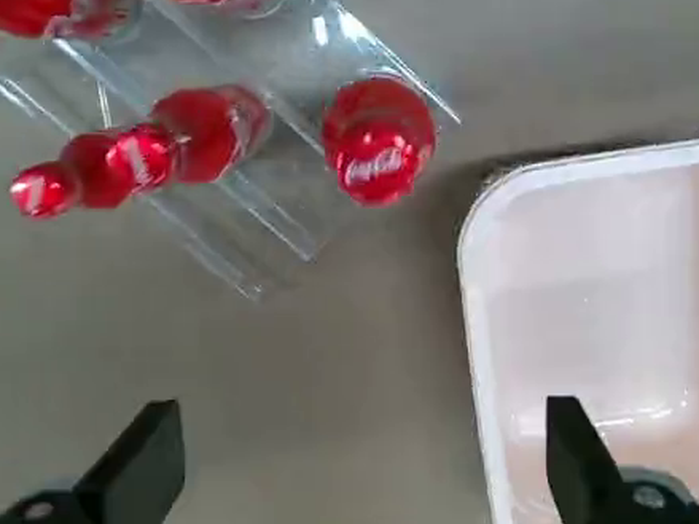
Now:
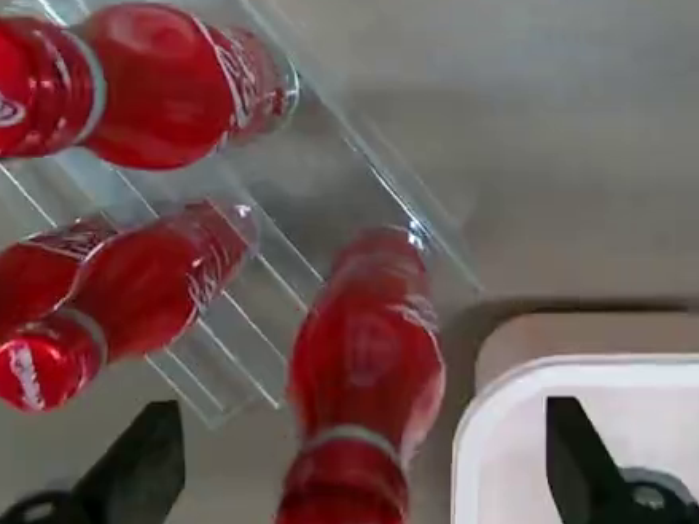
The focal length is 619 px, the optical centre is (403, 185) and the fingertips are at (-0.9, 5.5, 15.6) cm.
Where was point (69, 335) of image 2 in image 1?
[163, 133]
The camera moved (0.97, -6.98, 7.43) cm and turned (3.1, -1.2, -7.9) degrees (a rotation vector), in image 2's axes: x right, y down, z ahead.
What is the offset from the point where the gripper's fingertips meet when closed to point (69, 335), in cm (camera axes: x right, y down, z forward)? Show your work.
Same point in image 1: (163, 133)
Lens distortion: small
With the camera's turn undone = (163, 133) rotated by (-3.1, 1.2, 7.9) degrees = (186, 136)
Shift in y = 136 - 335 = -199 px
Pixels from centre = 136 - 185 = -49 px
Depth = (focal length · move down - pixels from centre · move ahead) / shift = (619 · (-6.98) - (-49) · 7.43) / (-199) = (-4320.62 - (-364.07)) / (-199) = -3956.55 / (-199) = 19.9 cm
Right of the camera ≈ -10.9 cm
Down from the camera ≈ 4.9 cm
Offset = (right, down, depth) - fingertips = (-10.9, 4.9, 19.9) - (-0.9, 5.5, 15.6) = (-10.0, -0.6, 4.3) cm
Is that point where the fingertips would close? no
